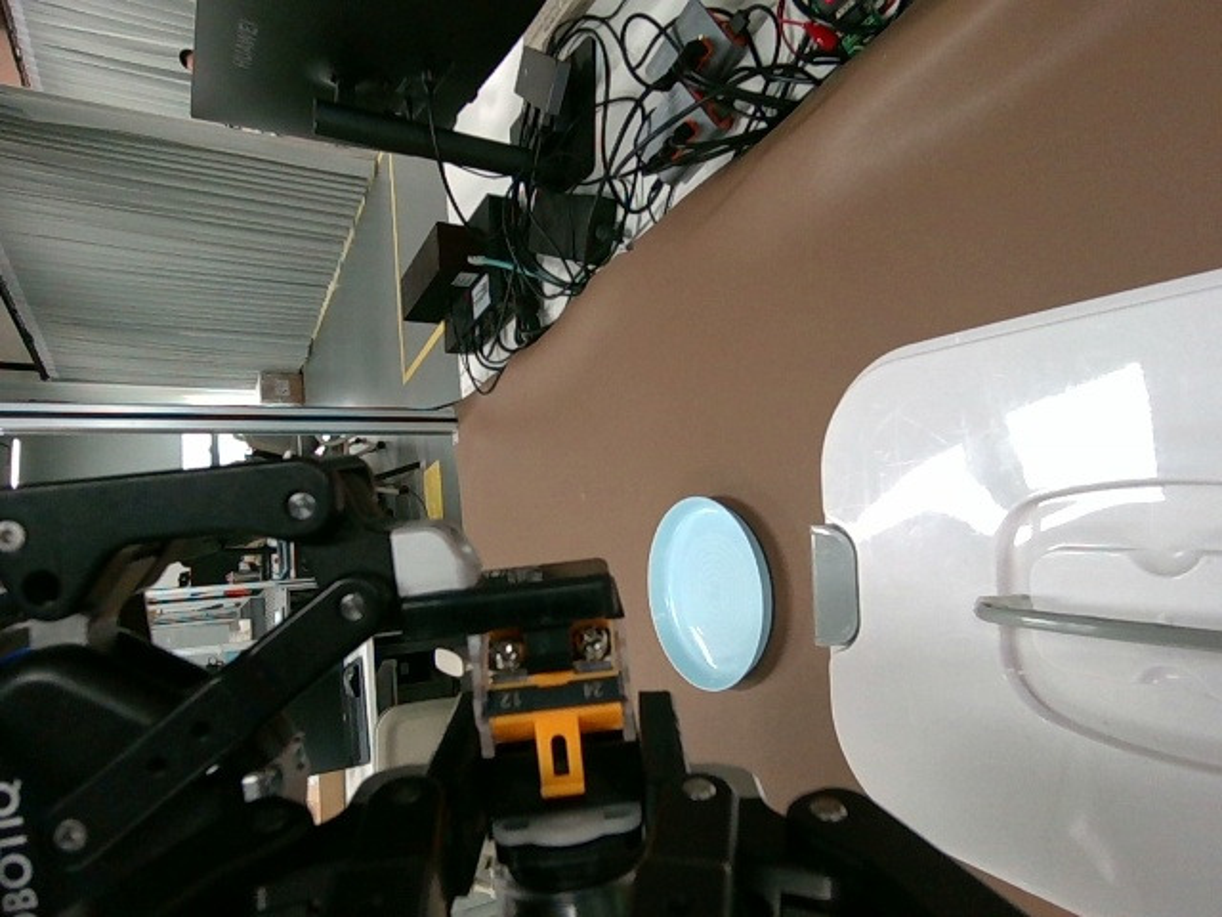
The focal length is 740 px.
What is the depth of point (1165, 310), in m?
0.256
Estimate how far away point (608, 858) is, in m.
0.125
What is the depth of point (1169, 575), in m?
0.257
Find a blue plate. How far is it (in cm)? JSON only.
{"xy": [711, 583], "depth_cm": 70.9}
